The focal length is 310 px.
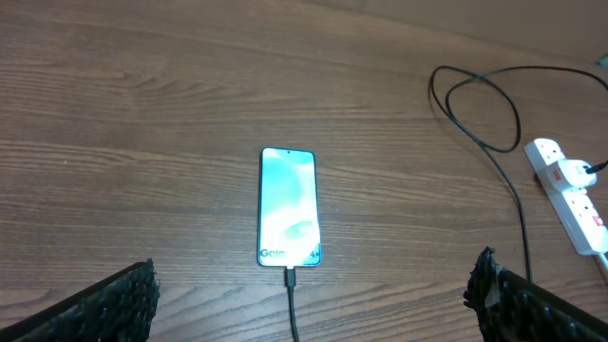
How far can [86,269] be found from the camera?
31.1cm

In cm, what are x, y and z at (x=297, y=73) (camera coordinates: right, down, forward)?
(-1.1, -16.2, 51.0)

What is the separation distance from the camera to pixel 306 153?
433 millimetres

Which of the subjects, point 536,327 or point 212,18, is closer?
point 536,327

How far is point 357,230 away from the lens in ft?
1.340

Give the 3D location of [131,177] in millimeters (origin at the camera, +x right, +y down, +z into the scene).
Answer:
(-205, 7, 365)

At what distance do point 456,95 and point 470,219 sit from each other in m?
0.259

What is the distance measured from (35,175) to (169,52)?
241 millimetres

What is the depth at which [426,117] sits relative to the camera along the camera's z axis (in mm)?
542

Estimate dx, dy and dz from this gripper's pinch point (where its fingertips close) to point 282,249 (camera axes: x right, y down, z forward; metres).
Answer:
(-0.025, 0.058, 0.270)

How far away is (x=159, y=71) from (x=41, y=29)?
165 mm

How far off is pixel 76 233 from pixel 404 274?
0.383 meters

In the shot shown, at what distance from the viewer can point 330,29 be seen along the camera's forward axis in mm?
586

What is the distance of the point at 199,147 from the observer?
15.92 inches

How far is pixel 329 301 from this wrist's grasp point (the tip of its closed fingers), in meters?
0.289

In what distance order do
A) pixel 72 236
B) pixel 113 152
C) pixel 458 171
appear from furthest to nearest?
pixel 458 171 → pixel 113 152 → pixel 72 236

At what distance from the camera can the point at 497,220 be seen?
476 mm

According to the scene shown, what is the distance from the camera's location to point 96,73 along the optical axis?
0.416m

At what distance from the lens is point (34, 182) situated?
0.335 metres

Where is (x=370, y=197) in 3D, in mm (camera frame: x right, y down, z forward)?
(94, 36, 437)

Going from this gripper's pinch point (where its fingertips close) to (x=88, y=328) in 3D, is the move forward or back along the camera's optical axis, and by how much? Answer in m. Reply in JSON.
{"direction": "back", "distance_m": 0.033}

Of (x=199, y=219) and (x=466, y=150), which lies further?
(x=466, y=150)

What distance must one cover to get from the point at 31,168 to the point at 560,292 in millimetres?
709

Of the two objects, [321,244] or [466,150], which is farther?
[466,150]

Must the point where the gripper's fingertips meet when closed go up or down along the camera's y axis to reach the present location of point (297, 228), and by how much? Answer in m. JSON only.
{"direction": "down", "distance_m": 0.036}

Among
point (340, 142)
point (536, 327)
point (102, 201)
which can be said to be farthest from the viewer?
point (340, 142)

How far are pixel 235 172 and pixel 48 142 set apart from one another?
0.714 feet
